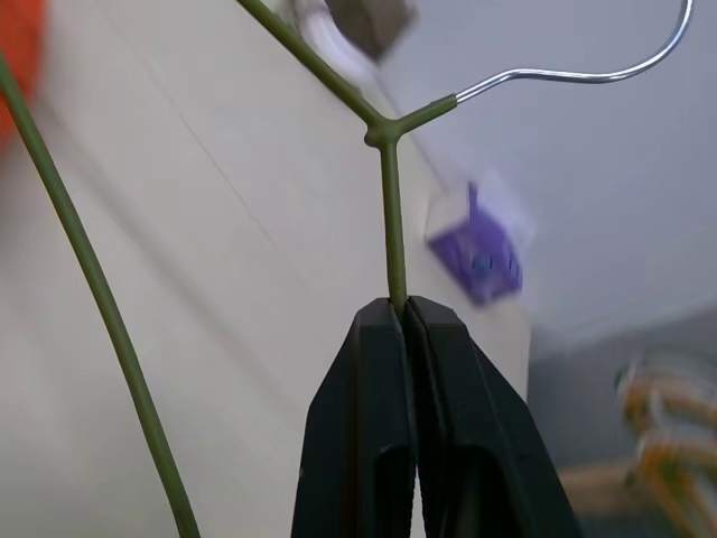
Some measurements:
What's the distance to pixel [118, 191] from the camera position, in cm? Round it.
roughly 22cm
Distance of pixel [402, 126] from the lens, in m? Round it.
roughly 0.10m
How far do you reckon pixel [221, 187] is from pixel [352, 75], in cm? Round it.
roughly 24cm
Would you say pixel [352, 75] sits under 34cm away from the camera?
nope
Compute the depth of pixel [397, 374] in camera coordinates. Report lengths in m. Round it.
roughly 0.07m
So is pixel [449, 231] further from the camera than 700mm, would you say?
nope
